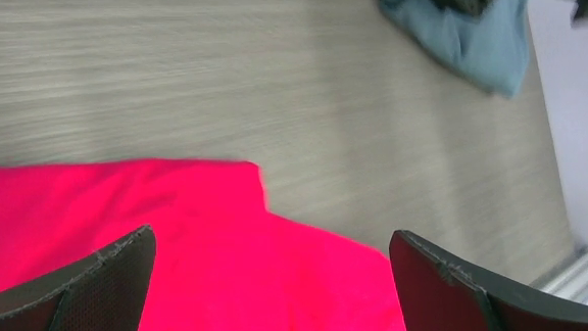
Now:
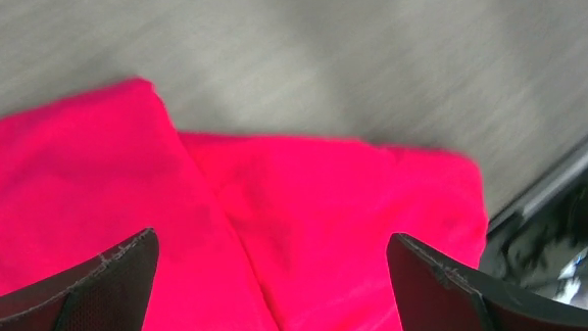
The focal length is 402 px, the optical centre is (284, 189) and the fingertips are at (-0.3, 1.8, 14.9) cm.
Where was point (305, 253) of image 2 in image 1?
[332, 329]
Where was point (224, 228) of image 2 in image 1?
[279, 294]
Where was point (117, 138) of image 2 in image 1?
[221, 198]
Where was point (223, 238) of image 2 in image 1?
[276, 302]
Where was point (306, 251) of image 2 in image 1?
[332, 327]
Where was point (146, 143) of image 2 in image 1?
[242, 207]
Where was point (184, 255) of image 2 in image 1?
[242, 312]
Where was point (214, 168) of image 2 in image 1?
[280, 244]
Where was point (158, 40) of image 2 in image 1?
[262, 141]
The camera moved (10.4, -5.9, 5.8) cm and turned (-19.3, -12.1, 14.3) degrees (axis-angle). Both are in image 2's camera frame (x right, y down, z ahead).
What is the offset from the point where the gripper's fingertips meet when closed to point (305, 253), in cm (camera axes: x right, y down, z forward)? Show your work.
In image 1: (332, 329)
Lens distortion: small
Without the rotation = (332, 329) rotated by (19.3, 12.1, -14.3) degrees = (434, 166)
Disparity in x = 434 − 305 = 129 px
Pixels from centre = 434 − 284 = 150 px
Depth = (focal length × move right − pixels from centre × move ahead) ÷ disparity = (402 × 10.4 − 150 × 5.8) ÷ 129 = (4180.8 − 870) ÷ 129 = 3310.8 ÷ 129 = 25.7 cm
Right of the camera = (x − centre x) × depth ÷ focal length = (305 − 284) × 25.7 ÷ 402 = 1.3 cm
Down from the camera = (y − centre y) × depth ÷ focal length = (253 − 189) × 25.7 ÷ 402 = 4.1 cm
From the fingertips = (right, down, depth) − fingertips = (1.3, 4.1, 25.7) − (-0.3, 1.8, 14.9) = (1.6, 2.3, 10.8) cm
Between the fingers? no
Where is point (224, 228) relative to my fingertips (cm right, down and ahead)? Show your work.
In image 1: (279, 294)
Lens distortion: small
Without the rotation = (279, 294) rotated by (19.3, 12.1, -14.3) degrees = (373, 145)
Disparity in x = 373 − 224 = 149 px
Pixels from centre = 373 − 284 = 89 px
Depth = (focal length × move right − pixels from centre × move ahead) ÷ disparity = (402 × 10.4 − 89 × 5.8) ÷ 149 = (4180.8 − 516.2) ÷ 149 = 3664.6 ÷ 149 = 24.6 cm
Right of the camera = (x − centre x) × depth ÷ focal length = (224 − 284) × 24.6 ÷ 402 = -3.7 cm
Down from the camera = (y − centre y) × depth ÷ focal length = (228 − 189) × 24.6 ÷ 402 = 2.4 cm
From the fingertips = (right, down, depth) − fingertips = (-3.7, 2.4, 24.6) − (-0.3, 1.8, 14.9) = (-3.4, 0.6, 9.7) cm
Between the fingers? no
